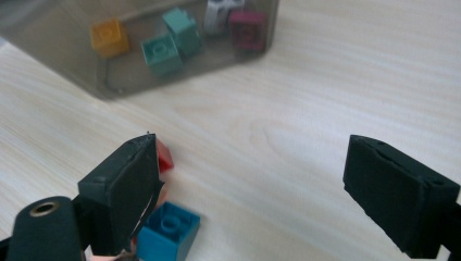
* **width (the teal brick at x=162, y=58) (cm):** 2.8
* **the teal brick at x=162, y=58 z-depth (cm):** 20.5
